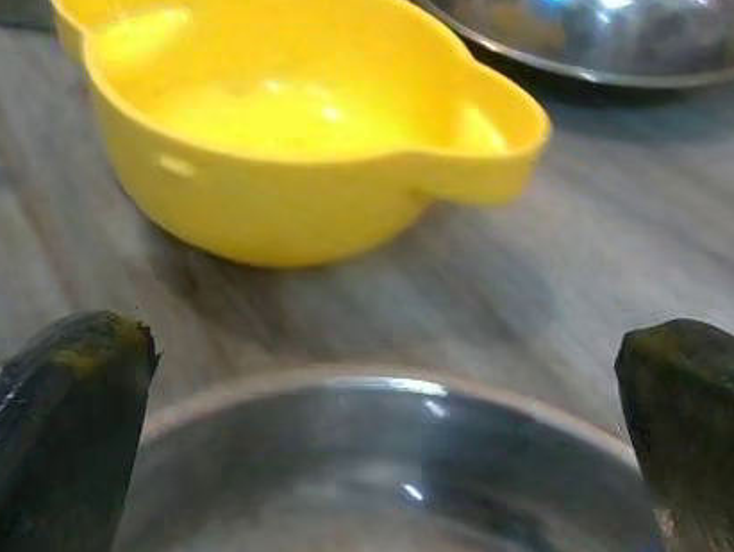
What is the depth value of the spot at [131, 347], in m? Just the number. 0.09
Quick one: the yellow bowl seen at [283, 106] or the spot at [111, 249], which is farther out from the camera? yellow bowl seen at [283, 106]
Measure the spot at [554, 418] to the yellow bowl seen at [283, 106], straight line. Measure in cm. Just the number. 15
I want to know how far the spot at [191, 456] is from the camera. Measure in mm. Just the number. 145
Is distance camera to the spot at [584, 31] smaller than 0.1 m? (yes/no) no
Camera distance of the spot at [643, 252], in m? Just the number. 0.24
